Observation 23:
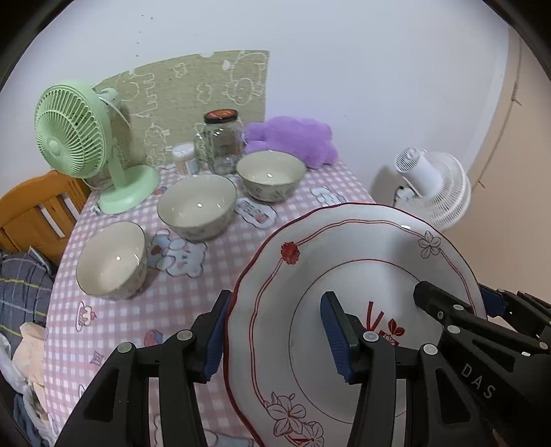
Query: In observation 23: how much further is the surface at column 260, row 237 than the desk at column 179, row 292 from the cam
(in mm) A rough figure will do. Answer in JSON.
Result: {"result_mm": 74}
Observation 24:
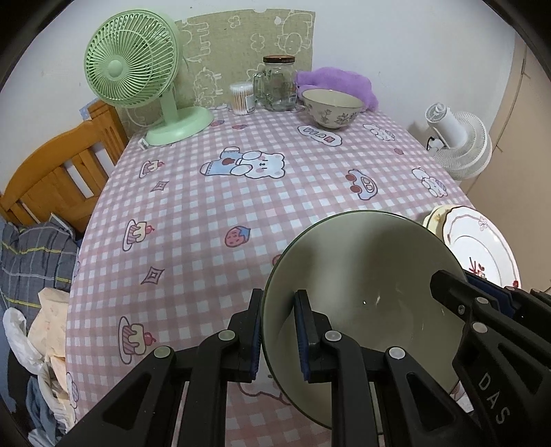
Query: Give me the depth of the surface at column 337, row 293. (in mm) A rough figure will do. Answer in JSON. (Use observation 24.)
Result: {"result_mm": 144}
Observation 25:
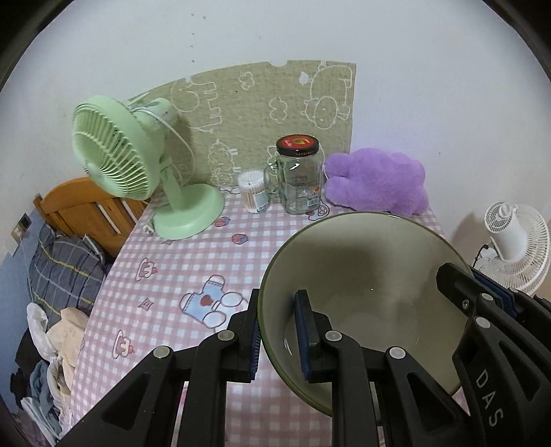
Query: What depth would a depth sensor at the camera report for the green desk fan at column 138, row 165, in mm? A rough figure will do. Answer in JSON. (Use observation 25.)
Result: {"result_mm": 229}
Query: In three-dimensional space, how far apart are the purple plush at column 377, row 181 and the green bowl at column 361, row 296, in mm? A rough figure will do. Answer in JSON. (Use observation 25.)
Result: {"result_mm": 281}
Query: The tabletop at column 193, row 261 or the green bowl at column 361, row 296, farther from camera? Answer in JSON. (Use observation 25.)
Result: {"result": "tabletop"}
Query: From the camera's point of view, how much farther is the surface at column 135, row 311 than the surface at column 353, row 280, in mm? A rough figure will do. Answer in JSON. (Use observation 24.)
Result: {"result_mm": 42}
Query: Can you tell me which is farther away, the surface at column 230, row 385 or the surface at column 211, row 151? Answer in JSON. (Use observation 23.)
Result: {"result": "surface at column 211, row 151"}
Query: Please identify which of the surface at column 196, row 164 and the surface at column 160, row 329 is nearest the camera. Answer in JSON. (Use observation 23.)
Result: {"result": "surface at column 160, row 329"}
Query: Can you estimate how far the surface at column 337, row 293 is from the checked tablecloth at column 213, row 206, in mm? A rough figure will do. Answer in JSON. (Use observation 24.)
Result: {"result_mm": 196}
